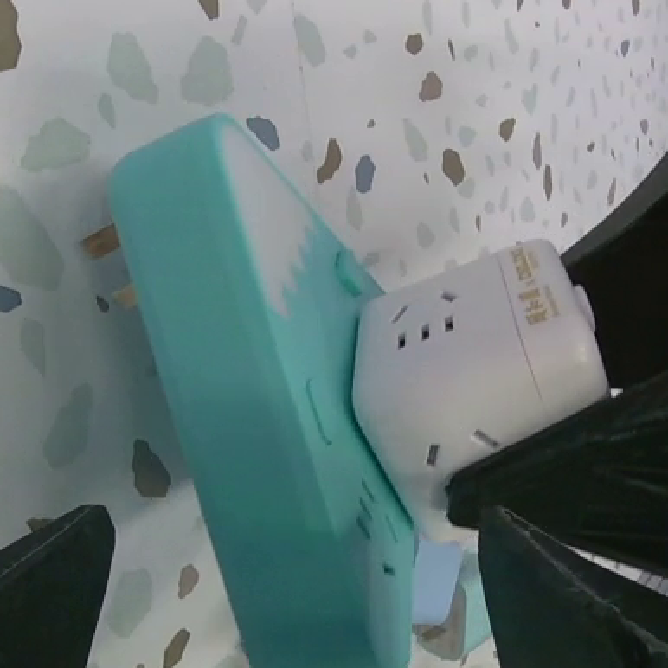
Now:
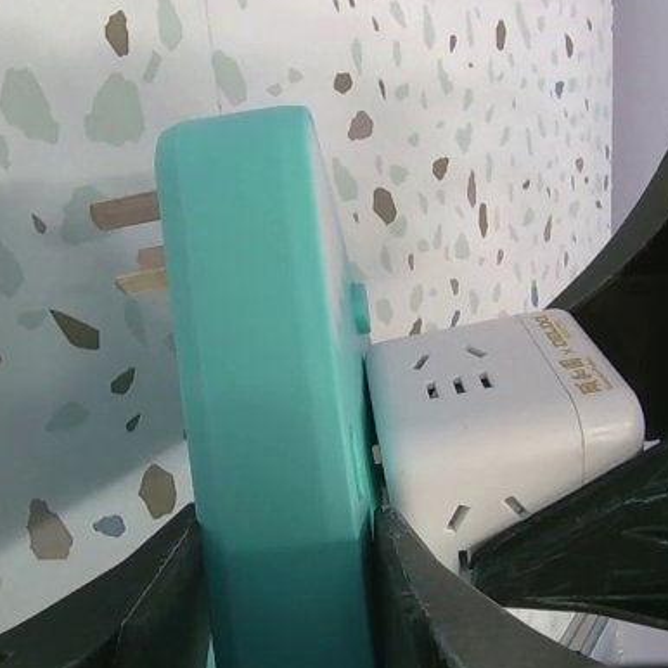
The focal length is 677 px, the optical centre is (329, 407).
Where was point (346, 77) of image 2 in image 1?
[418, 37]
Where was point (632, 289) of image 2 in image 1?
moved
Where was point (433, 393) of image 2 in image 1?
moved
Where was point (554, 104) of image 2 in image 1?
[619, 64]
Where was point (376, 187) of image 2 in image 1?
[445, 148]
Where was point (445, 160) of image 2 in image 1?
[511, 121]
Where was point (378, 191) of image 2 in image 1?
[447, 152]
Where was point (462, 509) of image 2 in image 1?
moved
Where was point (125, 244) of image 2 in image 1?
hidden
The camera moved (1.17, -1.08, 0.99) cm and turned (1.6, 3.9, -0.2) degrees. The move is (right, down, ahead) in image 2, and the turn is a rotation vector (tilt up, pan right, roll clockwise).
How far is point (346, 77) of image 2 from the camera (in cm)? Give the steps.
Match in image 1: (418, 37)
Lens distortion: small
Without the rotation = (418, 37) rotated by (-1.6, -3.9, 0.2) degrees = (372, 64)
Disparity in x = 372 - 346 = 26 px
Pixels from centre = 372 - 329 = 43 px
Depth = (focal length * move right - pixels from centre * move ahead) / disparity = (677 * 1.17 - 43 * 0.99) / 26 = (792.09 - 42.57) / 26 = 749.52 / 26 = 28.8 cm
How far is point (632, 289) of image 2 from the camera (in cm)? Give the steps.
Match in image 1: it moved, so can't triangulate
Depth by eye ~ 18.9 cm
